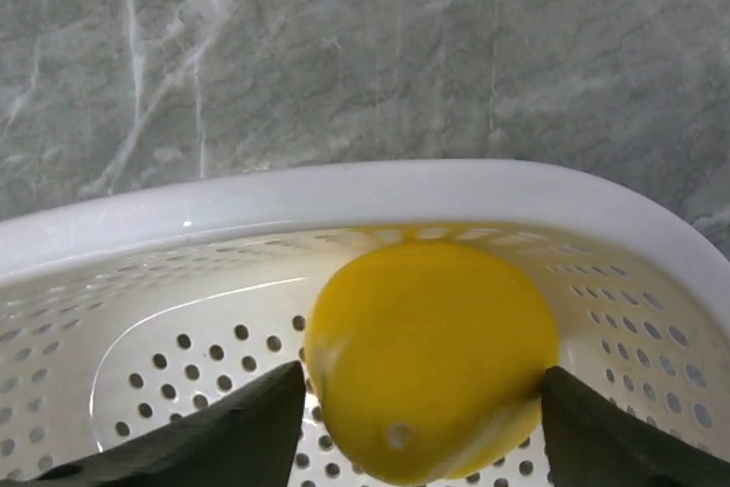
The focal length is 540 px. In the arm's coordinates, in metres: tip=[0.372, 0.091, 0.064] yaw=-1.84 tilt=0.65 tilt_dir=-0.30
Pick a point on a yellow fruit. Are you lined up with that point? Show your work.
Yellow fruit: pixel (432, 345)
Where the gripper would land if it went straight down: (419, 378)
Gap right in the picture ≈ 0.004 m
Gap up in the picture ≈ 0.012 m
Picture right, in the arm's axes = (cos(yaw), sin(yaw)) = (cos(-1.84), sin(-1.84)) = (-0.266, -0.964)
Picture up, in the arm's axes = (-sin(yaw), cos(yaw)) = (0.964, -0.266)
Move = gap right · picture right + gap up · picture up = 0.004 · (-0.266, -0.964) + 0.012 · (0.964, -0.266) = (0.011, -0.007) m
Goal = tip + move = (0.372, 0.091) + (0.011, -0.007) = (0.383, 0.084) m
Distance to move = √(0.011² + (-0.007)²) = 0.013 m
Lined up (within 0.02 m)? 0.013 < 0.02, so yes
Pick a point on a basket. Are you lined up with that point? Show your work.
Basket: pixel (141, 304)
Where the gripper would land if it went straight down: (419, 378)
Gap right in the picture ≈ -0.097 m
Gap up in the picture ≈ 0.013 m
Picture right, in the arm's axes = (cos(yaw), sin(yaw)) = (cos(-1.84), sin(-1.84)) = (-0.266, -0.964)
Picture up, in the arm's axes = (-sin(yaw), cos(yaw)) = (0.964, -0.266)
Move = gap right · picture right + gap up · picture up = -0.097 · (-0.266, -0.964) + 0.013 · (0.964, -0.266) = (0.038, 0.090) m
Goal = tip + move = (0.372, 0.091) + (0.038, 0.090) = (0.410, 0.181) m
Distance to move = √(0.038² + 0.090²) = 0.098 m
Lined up (within 0.02 m)? 0.098 ≥ 0.02, so no
